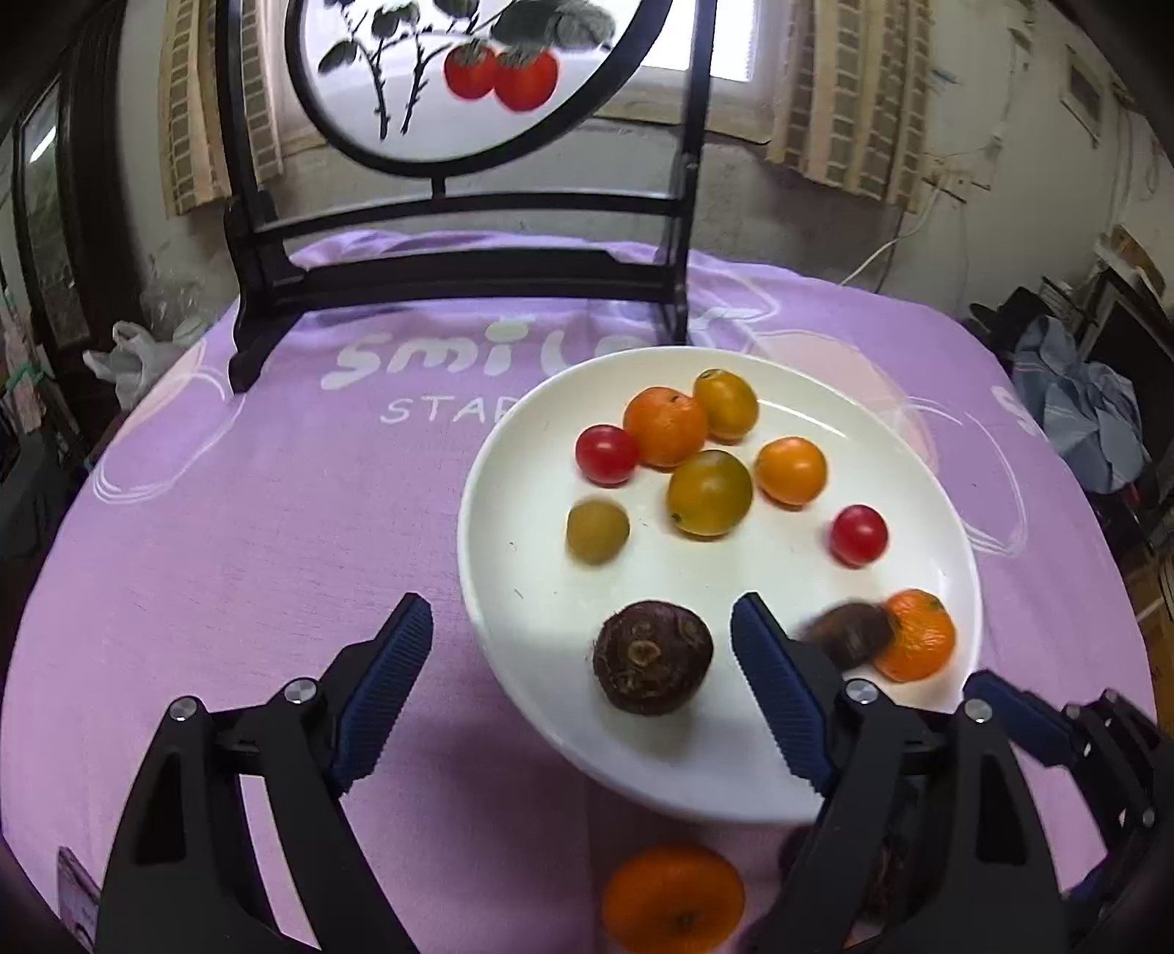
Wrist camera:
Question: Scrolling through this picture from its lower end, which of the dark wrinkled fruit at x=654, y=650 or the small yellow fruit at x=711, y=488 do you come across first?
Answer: The dark wrinkled fruit

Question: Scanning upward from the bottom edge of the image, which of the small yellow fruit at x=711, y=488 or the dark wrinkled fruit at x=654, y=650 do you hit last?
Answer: The small yellow fruit

